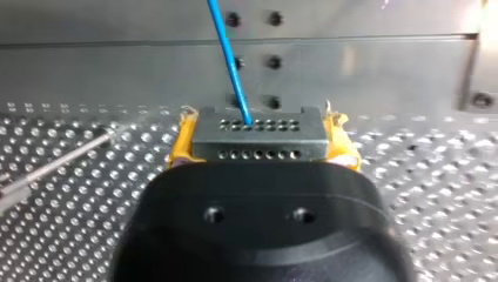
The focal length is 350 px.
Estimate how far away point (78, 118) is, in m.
0.326
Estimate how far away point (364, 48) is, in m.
0.245
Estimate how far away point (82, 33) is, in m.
0.292
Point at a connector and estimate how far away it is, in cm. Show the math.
Location: (258, 141)
Edge pixels: (194, 133), (325, 133)
Span in pixels = 325 − 194 = 131 px
Physical span ≈ 4.3 cm
Depth = focal length × physical span ÷ span in pixels = 350 × 4.3 ÷ 131 = 11.5 cm
